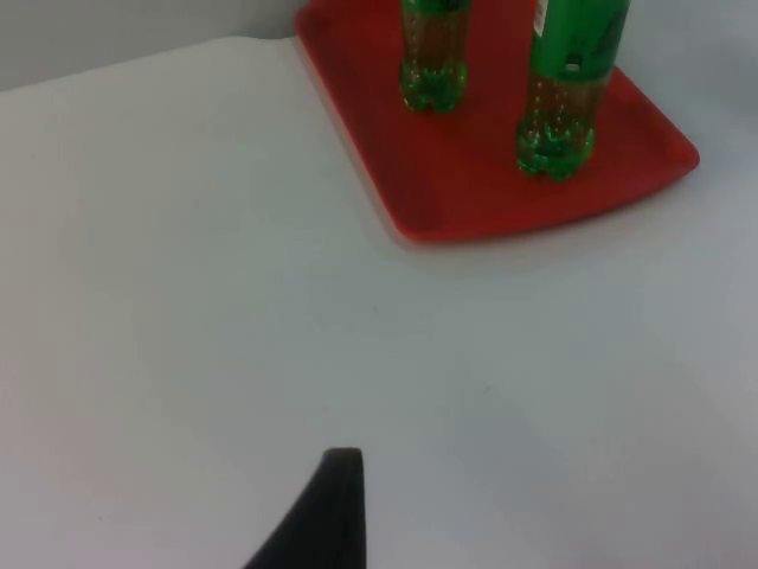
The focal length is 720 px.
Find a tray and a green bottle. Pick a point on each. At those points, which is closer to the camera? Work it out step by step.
Tray: at (451, 184), depth ≈ 58.1 cm
Green bottle: at (577, 32), depth ≈ 48.4 cm
Compare the depths: 48.4 < 58.1
Closer: green bottle
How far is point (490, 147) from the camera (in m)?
0.611
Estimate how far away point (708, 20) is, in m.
0.744
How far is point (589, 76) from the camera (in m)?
0.508
